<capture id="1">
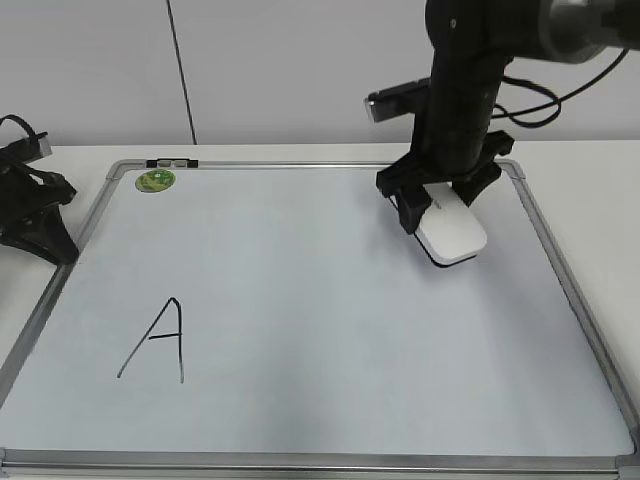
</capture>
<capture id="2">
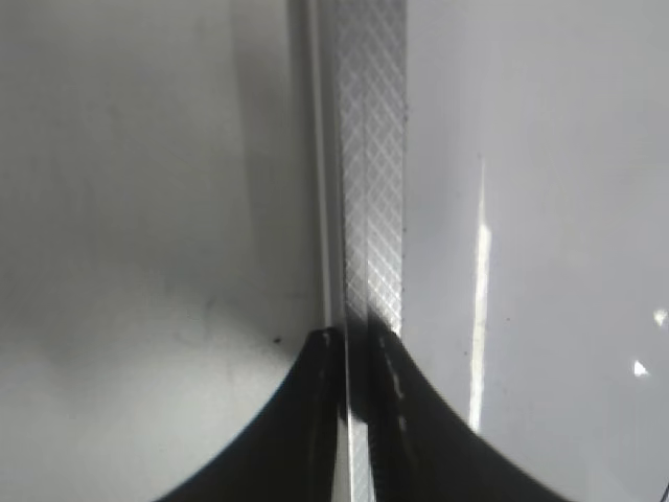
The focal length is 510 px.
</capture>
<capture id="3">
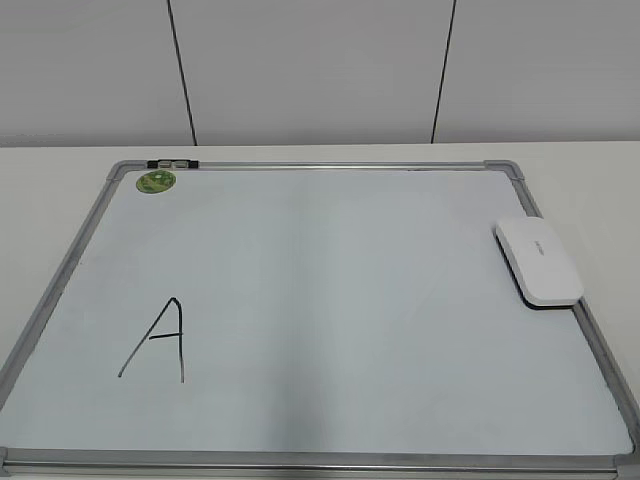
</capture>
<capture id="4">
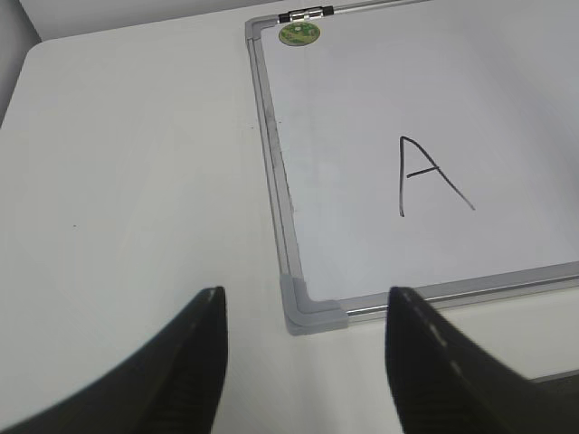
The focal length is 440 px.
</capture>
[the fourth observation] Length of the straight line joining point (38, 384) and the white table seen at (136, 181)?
8.1 inches
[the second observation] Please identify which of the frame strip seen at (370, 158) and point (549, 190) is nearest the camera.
The frame strip seen at (370, 158)
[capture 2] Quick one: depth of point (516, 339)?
5.4 inches
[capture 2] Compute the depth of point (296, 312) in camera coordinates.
4.5 inches
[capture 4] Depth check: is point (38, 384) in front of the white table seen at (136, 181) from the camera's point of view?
Yes
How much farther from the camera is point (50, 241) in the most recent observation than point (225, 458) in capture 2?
14.0 inches
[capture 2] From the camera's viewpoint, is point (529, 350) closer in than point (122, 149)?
No
